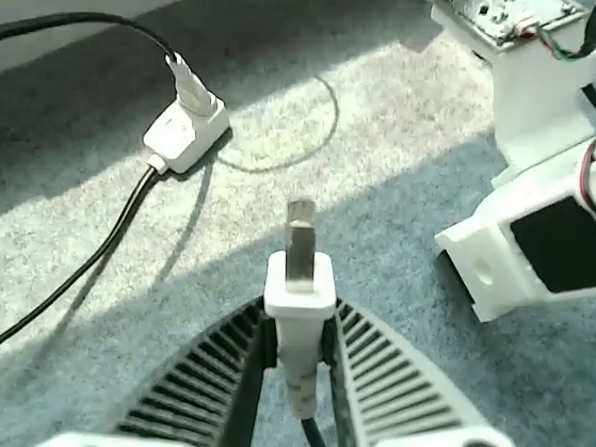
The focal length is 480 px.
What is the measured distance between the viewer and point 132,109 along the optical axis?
0.326 m

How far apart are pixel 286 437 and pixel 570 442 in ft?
0.405

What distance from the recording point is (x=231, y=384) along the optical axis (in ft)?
0.309

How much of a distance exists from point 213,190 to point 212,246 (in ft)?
0.126

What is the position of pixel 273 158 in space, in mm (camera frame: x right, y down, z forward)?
(-15, -40, 299)

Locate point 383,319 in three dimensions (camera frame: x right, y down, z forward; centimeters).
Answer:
(4.3, 4.8, 24.1)

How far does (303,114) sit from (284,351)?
219 mm

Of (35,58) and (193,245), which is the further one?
(35,58)

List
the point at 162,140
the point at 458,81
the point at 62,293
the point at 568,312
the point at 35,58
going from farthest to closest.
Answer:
1. the point at 35,58
2. the point at 458,81
3. the point at 162,140
4. the point at 62,293
5. the point at 568,312

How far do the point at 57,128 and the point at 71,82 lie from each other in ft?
0.136

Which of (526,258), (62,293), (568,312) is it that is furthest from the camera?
(62,293)

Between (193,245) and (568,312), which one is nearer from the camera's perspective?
(568,312)

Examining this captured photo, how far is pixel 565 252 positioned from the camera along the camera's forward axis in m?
0.149

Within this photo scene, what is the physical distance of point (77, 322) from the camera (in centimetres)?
25.0

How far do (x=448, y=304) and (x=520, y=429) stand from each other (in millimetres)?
63

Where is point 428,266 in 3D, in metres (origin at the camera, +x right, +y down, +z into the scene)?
(0.069, 0.023, 0.254)

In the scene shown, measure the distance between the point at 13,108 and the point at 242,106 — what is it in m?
0.156

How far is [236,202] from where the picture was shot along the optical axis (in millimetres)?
284

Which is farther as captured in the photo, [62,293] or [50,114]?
[50,114]

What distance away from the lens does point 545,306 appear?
23.8cm

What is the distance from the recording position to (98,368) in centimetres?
23.5

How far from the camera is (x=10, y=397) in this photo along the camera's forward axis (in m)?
0.231

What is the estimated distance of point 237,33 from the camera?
14.15 inches
